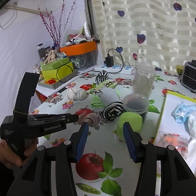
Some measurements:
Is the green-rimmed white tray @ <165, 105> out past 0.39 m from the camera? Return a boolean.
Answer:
False
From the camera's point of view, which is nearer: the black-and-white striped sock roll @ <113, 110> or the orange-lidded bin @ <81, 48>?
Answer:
The black-and-white striped sock roll
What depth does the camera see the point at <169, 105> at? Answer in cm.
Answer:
24.7 cm
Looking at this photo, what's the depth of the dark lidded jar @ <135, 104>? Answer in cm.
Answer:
21.1 cm
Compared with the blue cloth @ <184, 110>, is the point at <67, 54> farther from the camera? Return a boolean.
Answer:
True
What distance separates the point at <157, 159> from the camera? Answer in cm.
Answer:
5.7 cm
